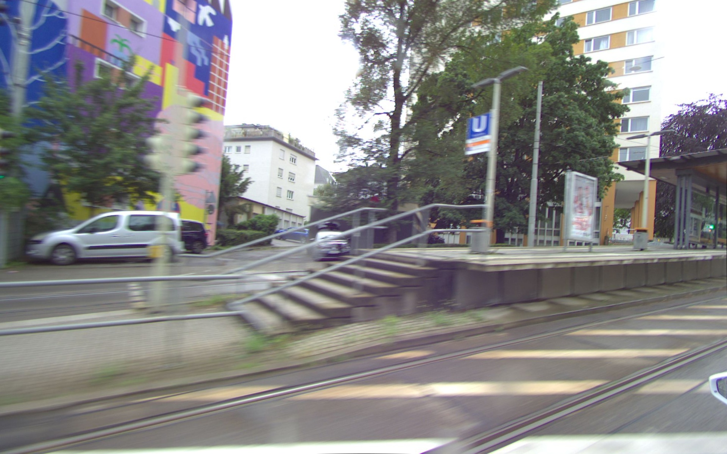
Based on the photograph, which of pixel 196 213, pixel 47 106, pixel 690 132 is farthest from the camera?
pixel 690 132

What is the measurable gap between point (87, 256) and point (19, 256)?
1.64 m

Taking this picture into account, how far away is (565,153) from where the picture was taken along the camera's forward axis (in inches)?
959

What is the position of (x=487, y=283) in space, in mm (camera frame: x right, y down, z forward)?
(2228, 953, 6835)

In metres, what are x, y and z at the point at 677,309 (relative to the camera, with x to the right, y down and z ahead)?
(5.77, 1.42, 6.90)

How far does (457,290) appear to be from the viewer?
6.40 meters

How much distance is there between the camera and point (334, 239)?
1702 centimetres

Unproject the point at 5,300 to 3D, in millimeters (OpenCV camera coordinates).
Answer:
(-6094, 1148, 6291)

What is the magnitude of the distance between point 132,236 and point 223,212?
18.9 m

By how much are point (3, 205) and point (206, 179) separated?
12.3 m

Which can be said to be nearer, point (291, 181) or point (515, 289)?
point (515, 289)

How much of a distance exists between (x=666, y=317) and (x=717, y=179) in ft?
52.1

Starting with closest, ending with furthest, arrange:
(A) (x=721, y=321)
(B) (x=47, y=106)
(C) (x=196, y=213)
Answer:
(A) (x=721, y=321)
(B) (x=47, y=106)
(C) (x=196, y=213)

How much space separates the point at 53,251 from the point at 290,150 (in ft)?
152

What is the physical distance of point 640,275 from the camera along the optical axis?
10.1 meters

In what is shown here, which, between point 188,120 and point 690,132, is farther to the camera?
point 690,132

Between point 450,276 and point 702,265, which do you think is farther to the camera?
point 702,265

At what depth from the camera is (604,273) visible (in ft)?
29.9

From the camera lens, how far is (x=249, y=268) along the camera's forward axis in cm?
1182

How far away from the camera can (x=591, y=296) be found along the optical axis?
7461mm

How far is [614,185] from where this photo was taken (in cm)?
3897

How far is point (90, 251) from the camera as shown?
1209 centimetres

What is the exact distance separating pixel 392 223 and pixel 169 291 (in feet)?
38.6
